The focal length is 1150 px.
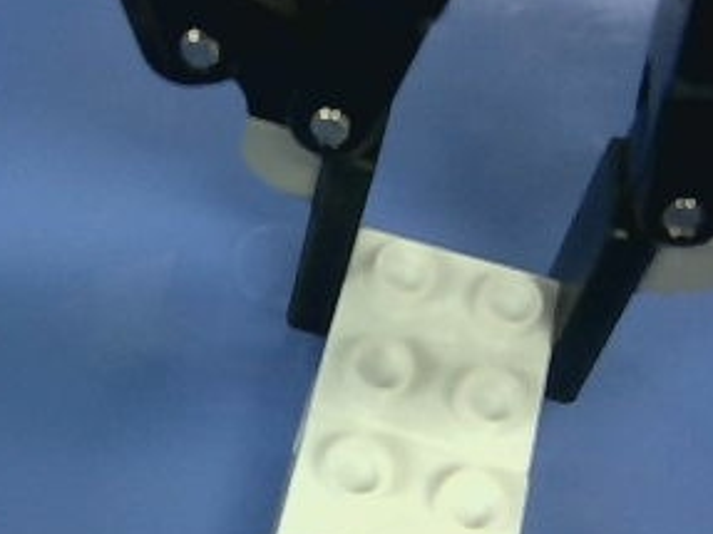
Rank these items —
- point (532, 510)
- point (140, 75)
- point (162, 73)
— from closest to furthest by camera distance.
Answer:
1. point (162, 73)
2. point (532, 510)
3. point (140, 75)

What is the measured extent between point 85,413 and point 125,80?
0.207 ft

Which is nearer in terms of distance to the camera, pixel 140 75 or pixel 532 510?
pixel 532 510

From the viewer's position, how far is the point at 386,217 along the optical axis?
199mm

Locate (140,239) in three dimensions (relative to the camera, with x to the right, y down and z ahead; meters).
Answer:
(-0.036, -0.005, 0.190)

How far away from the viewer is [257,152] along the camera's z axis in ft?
0.520

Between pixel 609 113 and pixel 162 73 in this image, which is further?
pixel 609 113

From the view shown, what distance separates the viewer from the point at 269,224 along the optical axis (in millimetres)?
195

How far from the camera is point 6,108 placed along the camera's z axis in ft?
0.647

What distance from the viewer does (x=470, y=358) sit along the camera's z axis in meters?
0.167

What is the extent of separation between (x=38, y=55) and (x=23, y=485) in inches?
3.12

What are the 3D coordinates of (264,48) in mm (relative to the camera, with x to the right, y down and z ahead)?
(-12, -27, 145)

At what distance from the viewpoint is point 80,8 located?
0.687 feet

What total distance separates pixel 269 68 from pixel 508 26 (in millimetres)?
88

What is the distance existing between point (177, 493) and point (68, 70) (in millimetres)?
80

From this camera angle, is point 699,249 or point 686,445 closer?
point 699,249

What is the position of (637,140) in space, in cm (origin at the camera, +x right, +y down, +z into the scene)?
(3.7, -1.6, 15.6)

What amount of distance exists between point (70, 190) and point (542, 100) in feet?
0.285

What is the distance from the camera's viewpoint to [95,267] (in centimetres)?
18.6

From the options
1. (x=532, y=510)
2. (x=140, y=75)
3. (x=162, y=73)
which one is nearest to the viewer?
(x=162, y=73)

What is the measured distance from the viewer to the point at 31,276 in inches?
7.22

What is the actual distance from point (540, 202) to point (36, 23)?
3.76 inches

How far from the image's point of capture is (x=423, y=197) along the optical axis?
0.203 meters
